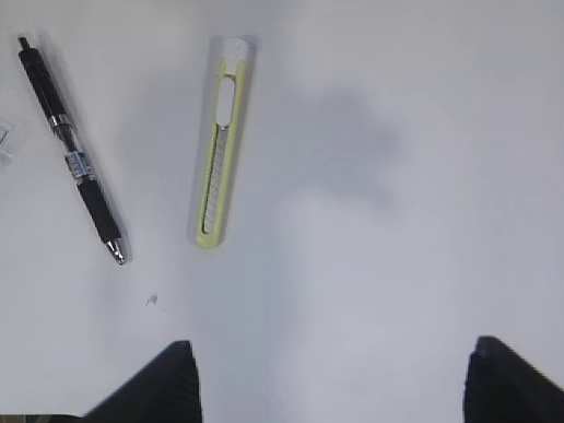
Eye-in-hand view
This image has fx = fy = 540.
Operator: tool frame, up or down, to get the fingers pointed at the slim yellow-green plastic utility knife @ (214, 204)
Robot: Down.
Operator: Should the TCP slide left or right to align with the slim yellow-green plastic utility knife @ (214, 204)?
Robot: Left.
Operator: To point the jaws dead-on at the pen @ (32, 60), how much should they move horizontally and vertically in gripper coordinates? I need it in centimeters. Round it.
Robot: 17 centimeters to the left / 4 centimeters up.
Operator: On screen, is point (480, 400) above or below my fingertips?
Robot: Below.
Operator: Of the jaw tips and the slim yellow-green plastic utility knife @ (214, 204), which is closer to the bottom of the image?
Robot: The jaw tips.
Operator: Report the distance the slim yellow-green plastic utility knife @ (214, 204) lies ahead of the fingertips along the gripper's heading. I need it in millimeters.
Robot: 210 millimeters.
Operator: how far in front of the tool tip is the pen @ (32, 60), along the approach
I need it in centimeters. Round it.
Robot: 24 centimeters.
